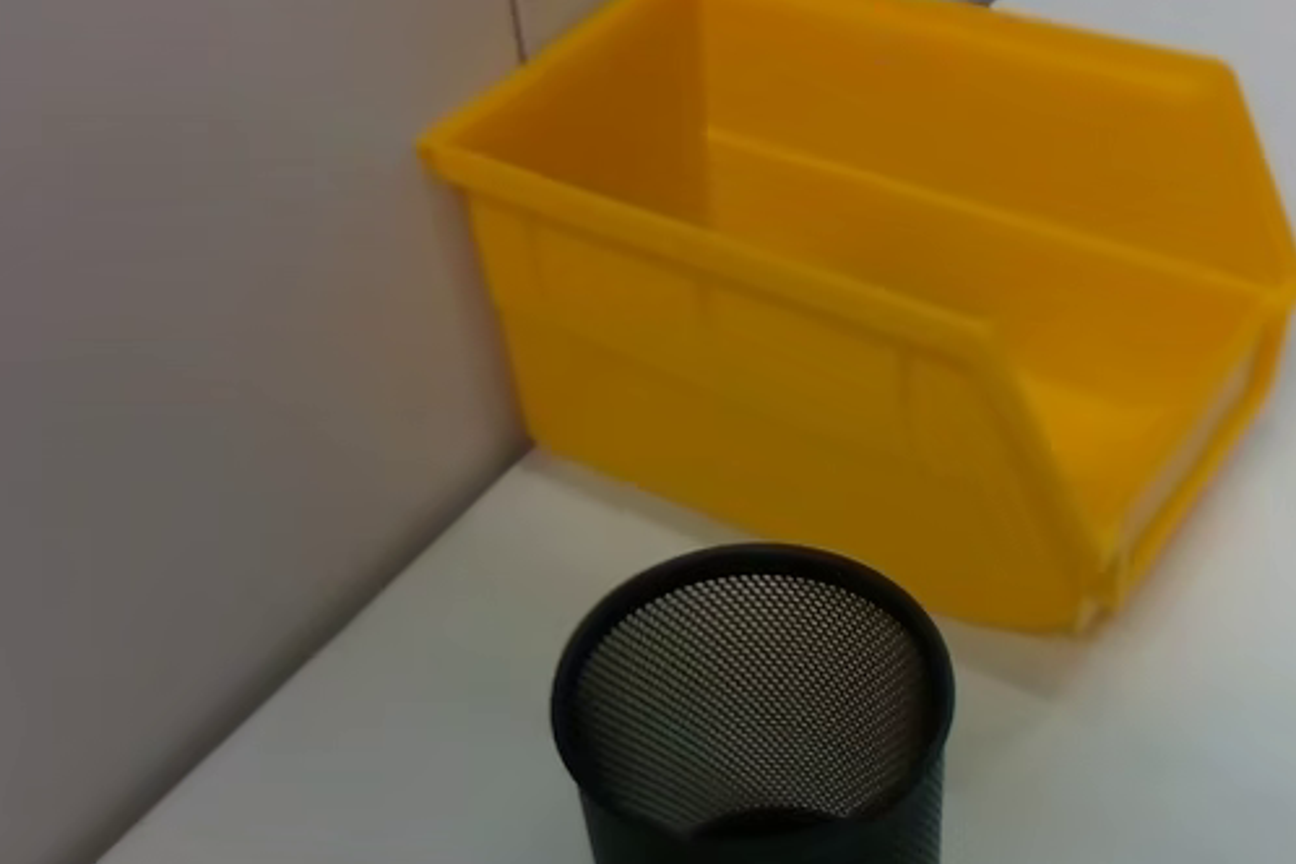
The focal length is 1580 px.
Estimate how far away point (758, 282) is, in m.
0.408
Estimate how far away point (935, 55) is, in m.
0.487
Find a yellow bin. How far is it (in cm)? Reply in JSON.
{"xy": [802, 201], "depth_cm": 54.7}
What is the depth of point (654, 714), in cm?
37.4
